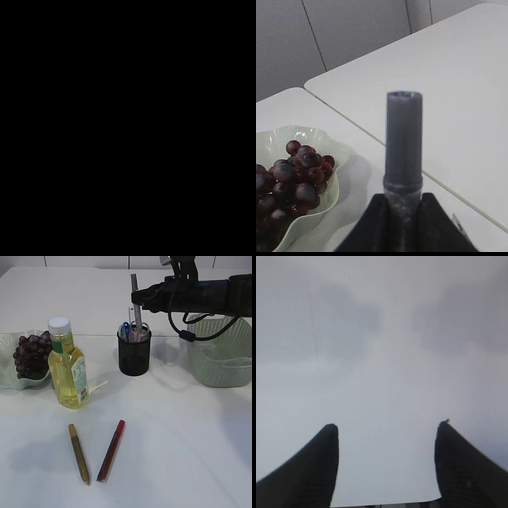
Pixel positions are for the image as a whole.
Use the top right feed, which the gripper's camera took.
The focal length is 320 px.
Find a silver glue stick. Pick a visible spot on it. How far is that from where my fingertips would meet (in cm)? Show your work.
Where the fingertips would meet: pixel (401, 203), depth ≈ 12.1 cm
Silver glue stick: pixel (403, 168), depth ≈ 10.3 cm
Forward = object depth − fingertip depth = 10.3 − 12.1 = -1.8 cm
Right of the fingertips ≈ 0.1 cm
Down from the fingertips ≈ -1.5 cm
Total distance = √(forward² + right² + down²) = √((-1.8)² + 0.1² + (-1.5)²) = 2.3 cm
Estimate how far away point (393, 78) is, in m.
0.665
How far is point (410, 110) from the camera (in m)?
0.098
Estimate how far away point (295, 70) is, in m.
1.063
